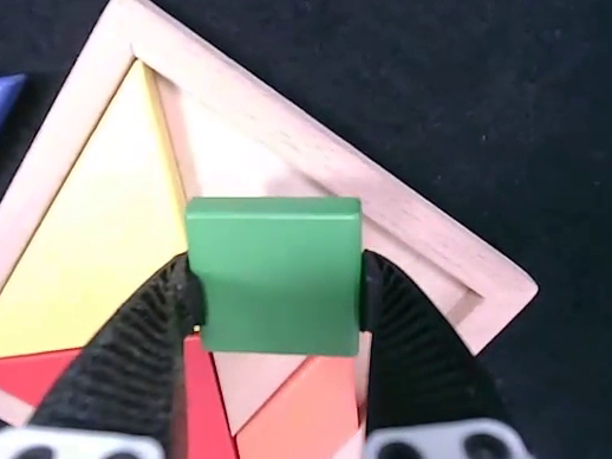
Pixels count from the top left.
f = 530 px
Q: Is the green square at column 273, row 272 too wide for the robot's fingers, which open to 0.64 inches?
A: yes
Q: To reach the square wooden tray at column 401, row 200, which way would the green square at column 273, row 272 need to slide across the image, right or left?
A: right
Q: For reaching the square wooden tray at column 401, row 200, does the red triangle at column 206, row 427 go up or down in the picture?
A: up
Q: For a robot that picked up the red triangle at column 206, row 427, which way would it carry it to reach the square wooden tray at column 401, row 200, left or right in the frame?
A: right
